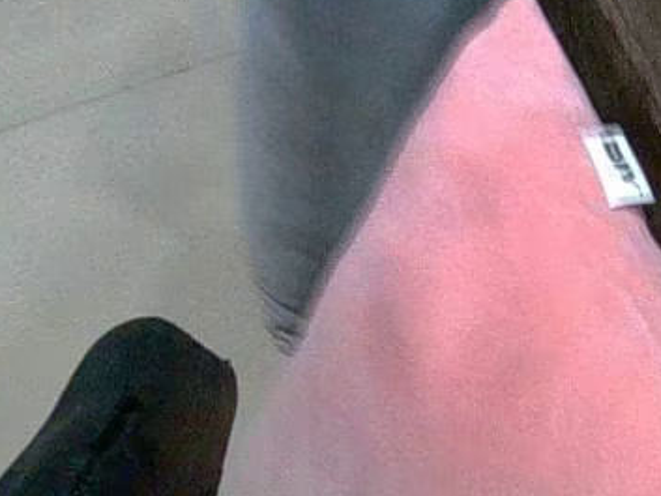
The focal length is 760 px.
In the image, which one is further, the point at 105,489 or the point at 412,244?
the point at 412,244

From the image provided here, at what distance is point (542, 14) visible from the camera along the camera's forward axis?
273 mm

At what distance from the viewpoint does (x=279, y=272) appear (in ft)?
1.725

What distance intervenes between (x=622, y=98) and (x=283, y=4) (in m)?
0.177

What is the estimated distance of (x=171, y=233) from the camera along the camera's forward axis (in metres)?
0.689

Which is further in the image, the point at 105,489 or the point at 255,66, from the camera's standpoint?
the point at 255,66

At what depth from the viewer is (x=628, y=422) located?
17.3cm

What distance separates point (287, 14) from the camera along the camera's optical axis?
1.173 feet

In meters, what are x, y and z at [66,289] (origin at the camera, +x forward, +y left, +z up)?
(0.672, 0.219, -0.036)

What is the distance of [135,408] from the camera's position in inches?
3.04

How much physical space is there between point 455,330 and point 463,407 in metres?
0.023

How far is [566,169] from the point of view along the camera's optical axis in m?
0.231

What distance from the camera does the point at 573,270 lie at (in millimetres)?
207

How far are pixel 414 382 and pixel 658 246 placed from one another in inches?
3.24

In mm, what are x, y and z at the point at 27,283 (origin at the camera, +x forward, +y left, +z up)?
(681, 253, -32)

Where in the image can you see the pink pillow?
(523, 487)

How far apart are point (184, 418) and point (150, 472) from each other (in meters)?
0.010

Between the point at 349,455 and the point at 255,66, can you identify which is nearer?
the point at 349,455
